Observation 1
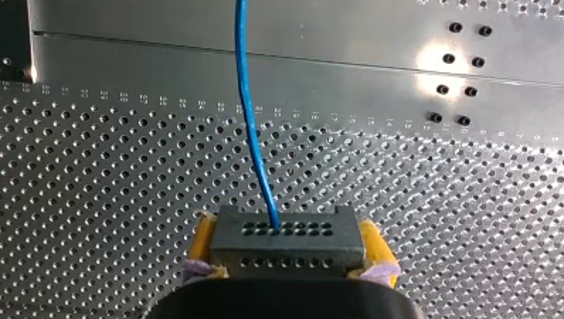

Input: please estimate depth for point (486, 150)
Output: 46.3 cm
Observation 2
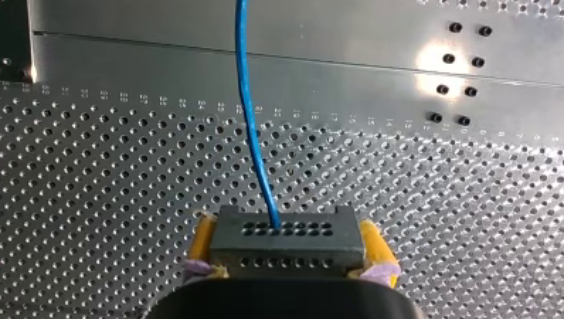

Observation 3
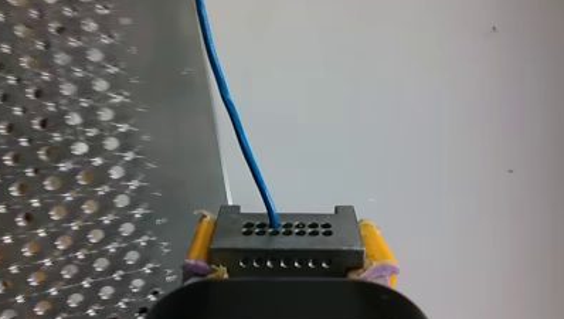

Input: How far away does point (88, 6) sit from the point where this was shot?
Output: 28.8 cm
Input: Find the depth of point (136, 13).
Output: 29.6 cm
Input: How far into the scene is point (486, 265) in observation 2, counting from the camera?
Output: 50.4 cm
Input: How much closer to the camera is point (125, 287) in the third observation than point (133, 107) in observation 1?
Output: 15.3 cm
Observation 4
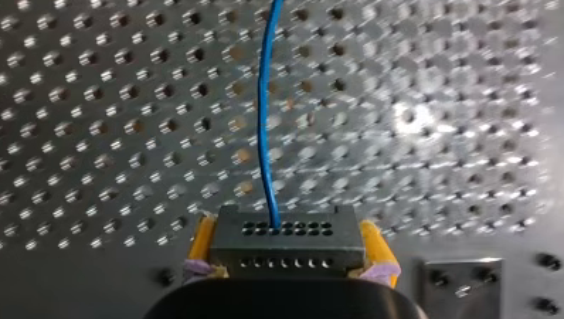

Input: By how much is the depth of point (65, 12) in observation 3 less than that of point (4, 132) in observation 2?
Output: 16.9 cm
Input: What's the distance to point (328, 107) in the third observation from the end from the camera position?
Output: 44.8 cm
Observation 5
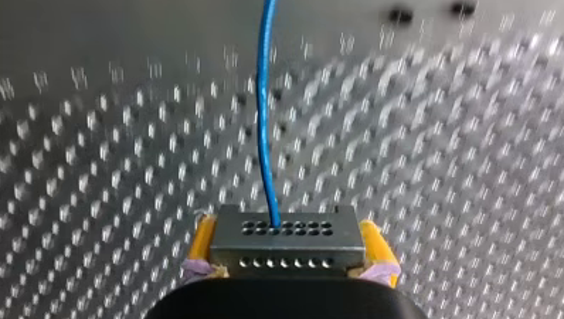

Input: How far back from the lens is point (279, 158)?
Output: 24.8 cm
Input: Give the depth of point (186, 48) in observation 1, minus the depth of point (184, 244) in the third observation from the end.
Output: 12.6 cm
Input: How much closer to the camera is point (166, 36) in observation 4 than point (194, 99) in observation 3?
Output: 6.6 cm
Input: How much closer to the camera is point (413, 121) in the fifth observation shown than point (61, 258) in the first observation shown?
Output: 25.7 cm
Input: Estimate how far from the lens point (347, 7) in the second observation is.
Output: 42.0 cm
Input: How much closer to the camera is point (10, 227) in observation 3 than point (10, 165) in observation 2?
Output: 19.0 cm
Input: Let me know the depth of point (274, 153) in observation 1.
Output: 46.5 cm
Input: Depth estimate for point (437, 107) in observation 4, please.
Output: 25.1 cm
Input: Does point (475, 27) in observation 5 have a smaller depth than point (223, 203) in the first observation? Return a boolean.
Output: true
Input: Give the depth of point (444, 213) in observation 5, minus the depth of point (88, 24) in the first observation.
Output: -15.2 cm
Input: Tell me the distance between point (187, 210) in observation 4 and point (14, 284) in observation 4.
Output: 11.7 cm
